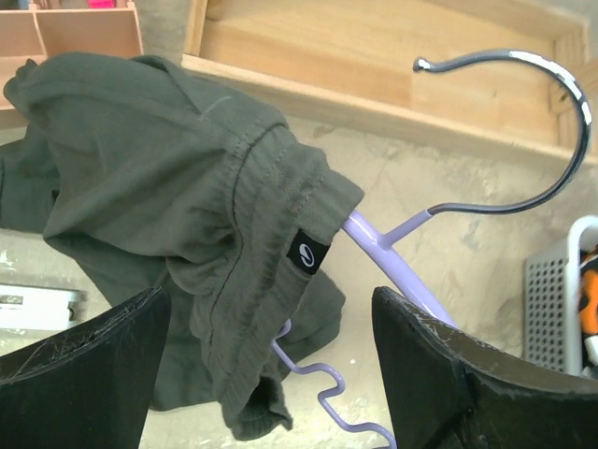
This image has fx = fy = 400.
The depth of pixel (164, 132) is 0.182 m.
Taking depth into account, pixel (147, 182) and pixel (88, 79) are 0.056 m apart.
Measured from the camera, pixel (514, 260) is 0.555 m away.
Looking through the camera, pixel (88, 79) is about 0.191 m away.
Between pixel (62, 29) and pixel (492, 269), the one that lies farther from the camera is pixel (492, 269).
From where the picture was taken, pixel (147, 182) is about 0.198 m away.
